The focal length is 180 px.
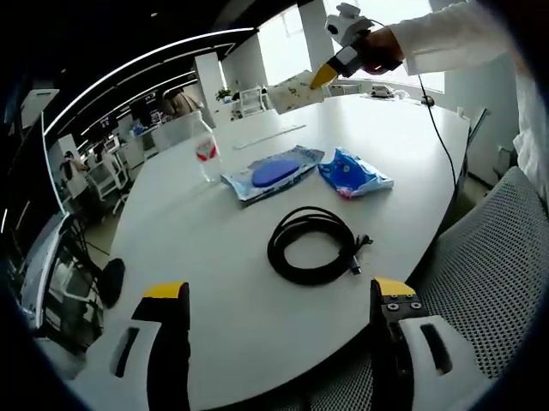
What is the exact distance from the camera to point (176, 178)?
50.4 cm

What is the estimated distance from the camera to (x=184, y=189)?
0.429m

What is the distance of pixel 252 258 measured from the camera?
230 mm

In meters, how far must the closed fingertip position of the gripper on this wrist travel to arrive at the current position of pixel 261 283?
0.088

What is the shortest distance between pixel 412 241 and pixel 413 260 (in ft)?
0.106

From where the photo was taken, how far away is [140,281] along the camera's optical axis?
8.46 inches

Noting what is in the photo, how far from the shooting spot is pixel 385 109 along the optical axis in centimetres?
82.5

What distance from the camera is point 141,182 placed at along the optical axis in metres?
0.574

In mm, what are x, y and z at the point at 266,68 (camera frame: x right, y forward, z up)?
(-343, 3662, 3453)

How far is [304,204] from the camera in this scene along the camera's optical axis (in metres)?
0.297

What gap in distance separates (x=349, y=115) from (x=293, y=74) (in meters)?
3.359

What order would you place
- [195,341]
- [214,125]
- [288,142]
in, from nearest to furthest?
[195,341], [288,142], [214,125]

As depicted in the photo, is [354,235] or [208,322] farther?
[354,235]

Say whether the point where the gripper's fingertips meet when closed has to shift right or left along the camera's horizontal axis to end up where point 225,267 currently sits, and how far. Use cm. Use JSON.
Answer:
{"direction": "left", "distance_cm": 7.0}

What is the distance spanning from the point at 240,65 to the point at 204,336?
20.717 feet

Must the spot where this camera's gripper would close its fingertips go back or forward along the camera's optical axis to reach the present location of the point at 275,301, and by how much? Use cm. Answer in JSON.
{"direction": "forward", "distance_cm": 5.3}

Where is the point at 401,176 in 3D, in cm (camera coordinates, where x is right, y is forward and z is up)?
(24.7, 30.7, 5.5)

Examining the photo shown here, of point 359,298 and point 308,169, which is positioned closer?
point 359,298

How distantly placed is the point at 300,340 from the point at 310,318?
26 millimetres

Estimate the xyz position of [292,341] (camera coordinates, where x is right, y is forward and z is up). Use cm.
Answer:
(1.2, 13.9, -13.4)

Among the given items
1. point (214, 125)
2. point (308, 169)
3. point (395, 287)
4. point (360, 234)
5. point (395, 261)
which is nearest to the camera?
point (395, 287)

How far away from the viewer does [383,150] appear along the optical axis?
1.338 feet

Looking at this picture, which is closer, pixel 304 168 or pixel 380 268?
pixel 380 268

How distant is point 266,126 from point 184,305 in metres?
0.794

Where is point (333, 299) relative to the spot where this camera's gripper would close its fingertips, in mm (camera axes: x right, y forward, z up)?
(59, 43, -51)

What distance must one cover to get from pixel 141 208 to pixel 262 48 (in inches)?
193.38

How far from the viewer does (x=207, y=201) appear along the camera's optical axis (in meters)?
0.358
